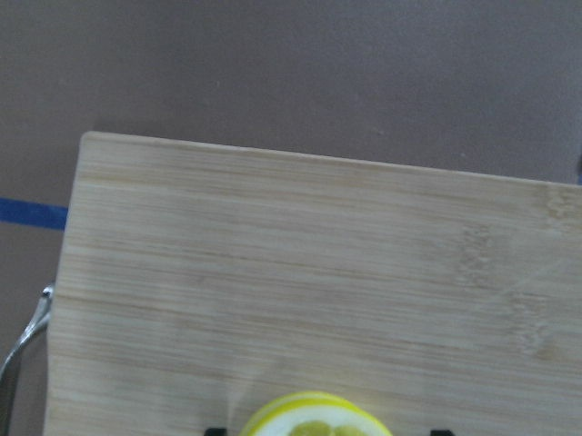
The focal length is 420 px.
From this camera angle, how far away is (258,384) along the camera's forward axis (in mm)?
156

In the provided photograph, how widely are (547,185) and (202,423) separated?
6.18 inches

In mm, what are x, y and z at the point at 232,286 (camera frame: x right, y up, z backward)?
(-23, -27, -160)

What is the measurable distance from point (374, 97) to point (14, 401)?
198mm

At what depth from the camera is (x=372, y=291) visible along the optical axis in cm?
15.8

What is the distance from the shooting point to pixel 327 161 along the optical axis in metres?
0.163

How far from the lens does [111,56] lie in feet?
0.615

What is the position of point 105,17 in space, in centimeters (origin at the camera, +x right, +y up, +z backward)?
(-8.4, 9.0, -18.9)

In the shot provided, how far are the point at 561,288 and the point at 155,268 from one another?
15.2 centimetres

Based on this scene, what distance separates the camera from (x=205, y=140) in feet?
0.595

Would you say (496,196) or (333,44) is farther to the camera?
(333,44)

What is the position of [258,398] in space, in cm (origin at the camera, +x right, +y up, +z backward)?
(-1.2, -6.7, -15.6)

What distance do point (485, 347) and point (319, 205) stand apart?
8.0 centimetres

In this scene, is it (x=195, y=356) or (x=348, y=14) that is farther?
(x=348, y=14)

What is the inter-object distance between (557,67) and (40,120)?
0.225m

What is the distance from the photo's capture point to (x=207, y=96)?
183 mm

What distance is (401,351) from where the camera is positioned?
0.155m

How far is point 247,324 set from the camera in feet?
0.519

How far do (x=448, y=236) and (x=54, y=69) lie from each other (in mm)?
184

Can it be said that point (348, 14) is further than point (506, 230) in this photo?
Yes

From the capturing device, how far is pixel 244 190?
0.536 ft
